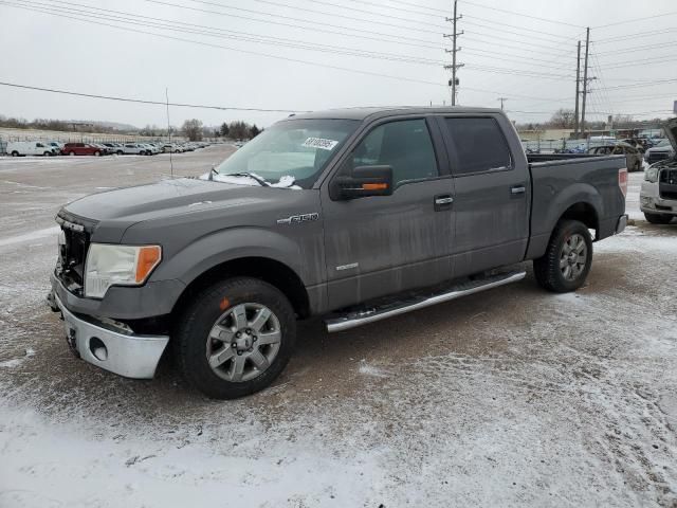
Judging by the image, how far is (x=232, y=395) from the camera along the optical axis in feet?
11.6

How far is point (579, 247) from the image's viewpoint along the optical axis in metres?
5.73

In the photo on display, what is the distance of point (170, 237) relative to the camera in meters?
3.22

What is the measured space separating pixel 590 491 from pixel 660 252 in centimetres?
629

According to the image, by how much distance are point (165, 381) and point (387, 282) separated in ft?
5.73

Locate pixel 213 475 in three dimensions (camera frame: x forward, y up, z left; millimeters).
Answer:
(2807, -1119, 633)

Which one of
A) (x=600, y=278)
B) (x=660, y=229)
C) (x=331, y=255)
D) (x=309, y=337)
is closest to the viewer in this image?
(x=331, y=255)

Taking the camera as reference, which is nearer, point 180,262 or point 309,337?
point 180,262

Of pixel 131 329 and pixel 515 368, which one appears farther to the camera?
pixel 515 368

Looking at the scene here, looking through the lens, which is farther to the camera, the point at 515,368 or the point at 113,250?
the point at 515,368

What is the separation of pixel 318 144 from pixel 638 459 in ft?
9.33

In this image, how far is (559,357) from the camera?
13.8 ft

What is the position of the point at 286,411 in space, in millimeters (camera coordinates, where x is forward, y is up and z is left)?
(3445, -974, 325)

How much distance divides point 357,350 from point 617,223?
11.7ft

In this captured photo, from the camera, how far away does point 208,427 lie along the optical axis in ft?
10.8

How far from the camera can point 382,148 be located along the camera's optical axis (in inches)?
168

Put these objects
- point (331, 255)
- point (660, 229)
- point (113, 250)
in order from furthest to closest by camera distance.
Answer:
point (660, 229), point (331, 255), point (113, 250)

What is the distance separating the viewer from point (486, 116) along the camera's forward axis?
5.04 meters

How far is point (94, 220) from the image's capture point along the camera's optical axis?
3334 mm

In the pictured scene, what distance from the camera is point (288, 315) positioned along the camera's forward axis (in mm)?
3668

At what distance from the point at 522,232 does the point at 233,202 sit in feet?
9.26

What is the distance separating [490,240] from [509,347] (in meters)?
0.96

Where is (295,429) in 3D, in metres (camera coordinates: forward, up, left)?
(3.24, -1.02, 0.25)
